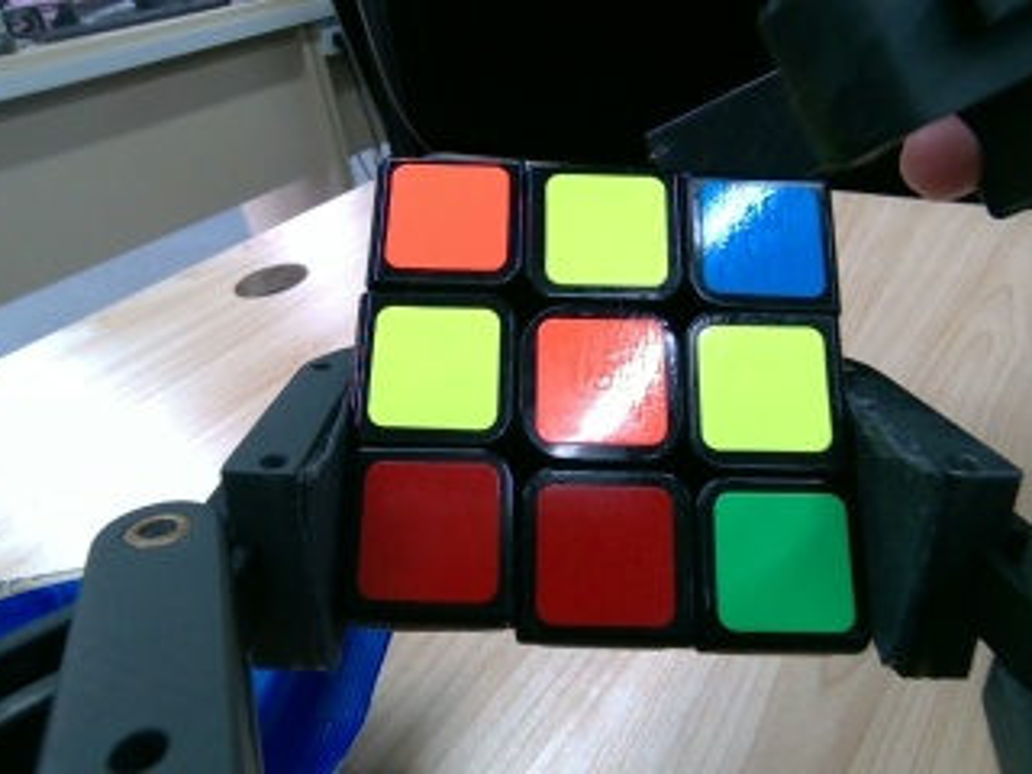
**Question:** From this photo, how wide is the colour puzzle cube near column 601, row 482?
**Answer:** Roughly 5.7 cm

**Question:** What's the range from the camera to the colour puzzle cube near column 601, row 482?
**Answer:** Roughly 8.0 cm

